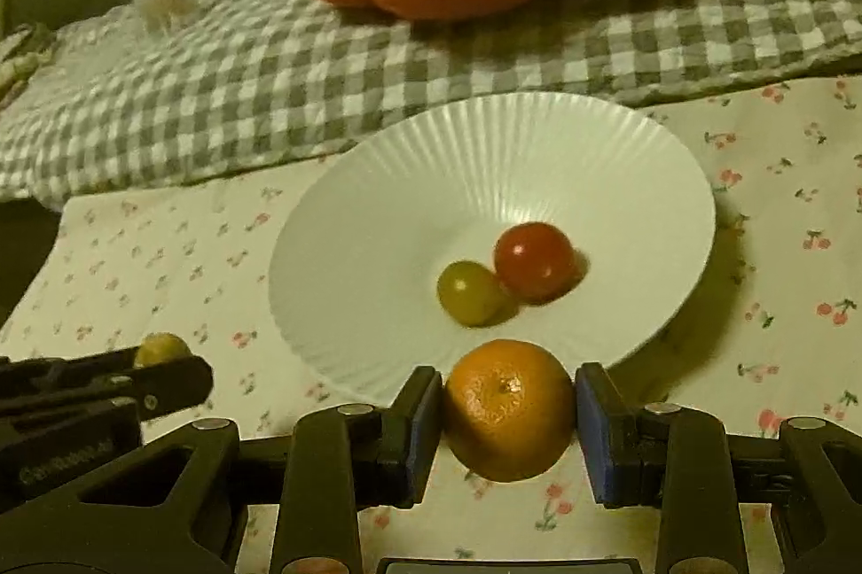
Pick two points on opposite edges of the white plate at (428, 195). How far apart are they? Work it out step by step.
Actual size ≈ 20.9 cm
Edges: (269, 276), (713, 204)
Apparent size = √((713 - 269)² + (276 - 204)²) = 450 px
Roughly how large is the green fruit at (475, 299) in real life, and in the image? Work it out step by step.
Actual size ≈ 3.2 cm
Edges: (448, 266), (492, 321)
Apparent size = √((492 - 448)² + (321 - 266)²) = 70 px
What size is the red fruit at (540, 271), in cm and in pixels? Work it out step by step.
Actual size ≈ 3.6 cm
Edges: (517, 226), (553, 297)
Apparent size = √((553 - 517)² + (297 - 226)²) = 80 px
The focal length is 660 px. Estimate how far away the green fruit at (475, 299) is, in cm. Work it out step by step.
Distance = focal length · actual size / apparent size = 660 · 3.2 / 70 = 30.2 cm
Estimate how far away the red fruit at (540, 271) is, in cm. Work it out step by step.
Distance = focal length · actual size / apparent size = 660 · 3.6 / 80 = 29.7 cm
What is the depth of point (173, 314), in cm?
37.3
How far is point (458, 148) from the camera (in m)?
0.372
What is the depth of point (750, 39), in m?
0.383
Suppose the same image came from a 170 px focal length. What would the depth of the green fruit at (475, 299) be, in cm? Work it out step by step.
Distance = focal length · actual size / apparent size = 170 · 3.2 / 70 = 7.8 cm
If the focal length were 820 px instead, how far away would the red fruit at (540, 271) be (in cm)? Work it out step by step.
Distance = focal length · actual size / apparent size = 820 · 3.6 / 80 = 36.9 cm
